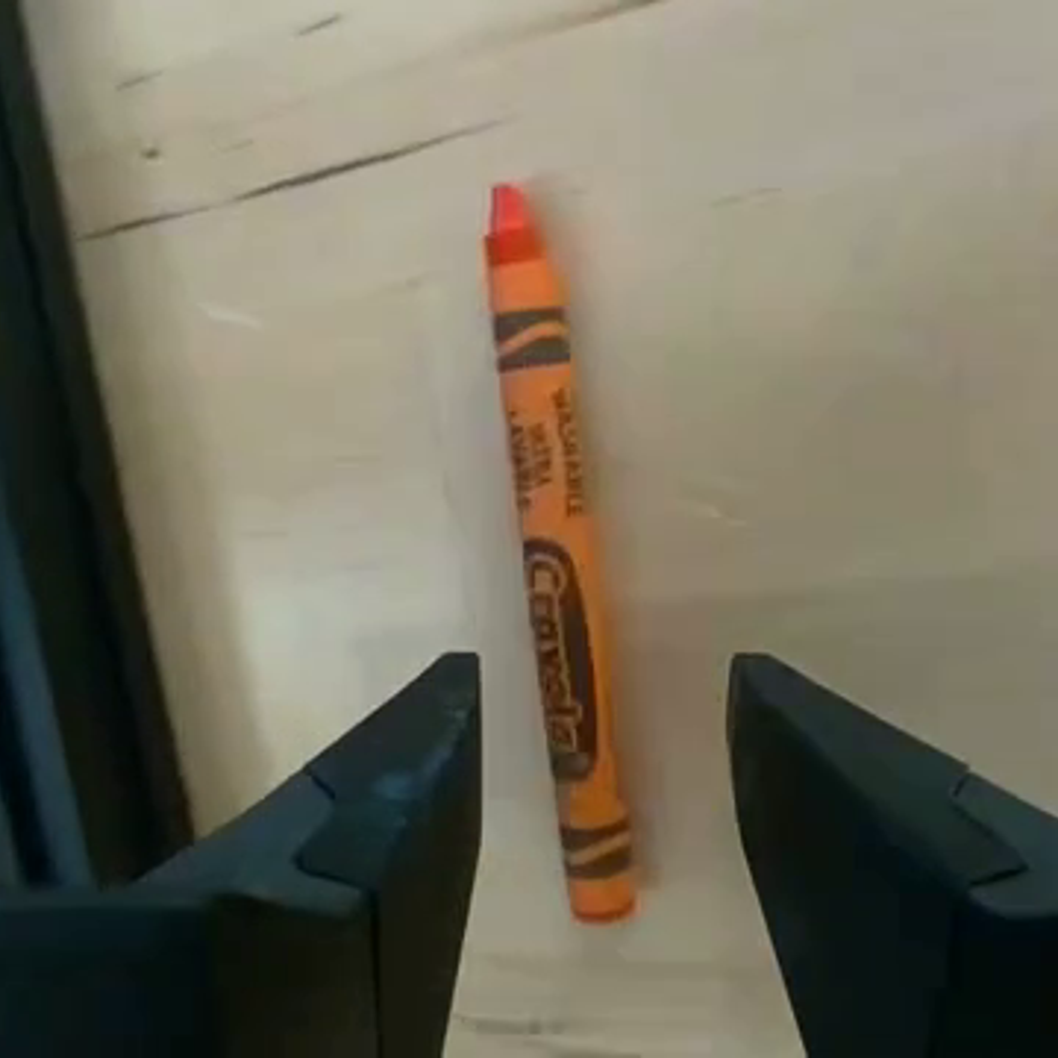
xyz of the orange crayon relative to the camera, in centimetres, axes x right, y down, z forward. 0.3, 0.6, 10.8
